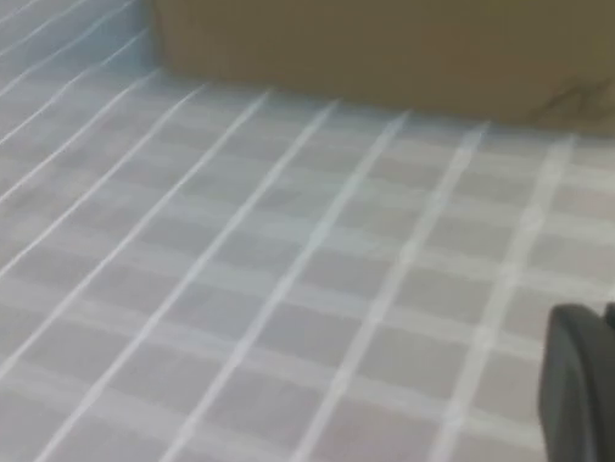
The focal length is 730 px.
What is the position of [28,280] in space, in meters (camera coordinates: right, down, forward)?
(-0.139, 0.025, 0.369)

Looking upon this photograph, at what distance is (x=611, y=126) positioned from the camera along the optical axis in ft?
1.278

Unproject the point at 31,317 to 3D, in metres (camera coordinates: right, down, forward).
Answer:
(-0.130, 0.041, 0.349)

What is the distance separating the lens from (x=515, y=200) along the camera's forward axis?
0.372m

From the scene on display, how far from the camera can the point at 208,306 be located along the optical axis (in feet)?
1.119

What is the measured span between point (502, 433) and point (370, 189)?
0.159 metres

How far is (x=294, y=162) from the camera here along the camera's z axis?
16.53 inches

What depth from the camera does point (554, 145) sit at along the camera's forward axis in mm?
403

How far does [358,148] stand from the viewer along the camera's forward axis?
1.387 ft

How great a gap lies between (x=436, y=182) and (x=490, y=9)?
93mm

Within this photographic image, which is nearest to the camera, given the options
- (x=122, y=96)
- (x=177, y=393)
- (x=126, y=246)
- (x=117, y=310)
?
(x=177, y=393)

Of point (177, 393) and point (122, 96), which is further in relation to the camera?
point (122, 96)

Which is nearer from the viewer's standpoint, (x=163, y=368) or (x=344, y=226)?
(x=163, y=368)

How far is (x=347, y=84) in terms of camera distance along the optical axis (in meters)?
0.448

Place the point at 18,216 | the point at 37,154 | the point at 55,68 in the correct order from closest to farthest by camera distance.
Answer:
the point at 18,216 < the point at 37,154 < the point at 55,68

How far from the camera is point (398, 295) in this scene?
0.332 meters

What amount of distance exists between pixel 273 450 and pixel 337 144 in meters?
0.203

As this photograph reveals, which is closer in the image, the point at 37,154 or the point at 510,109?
the point at 510,109

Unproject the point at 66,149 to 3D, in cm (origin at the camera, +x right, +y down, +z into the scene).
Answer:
(-15.0, -5.1, 45.8)

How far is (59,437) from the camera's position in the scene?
296 mm

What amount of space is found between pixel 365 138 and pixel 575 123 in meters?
0.115

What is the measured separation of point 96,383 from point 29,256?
103 mm

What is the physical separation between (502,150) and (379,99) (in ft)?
0.272
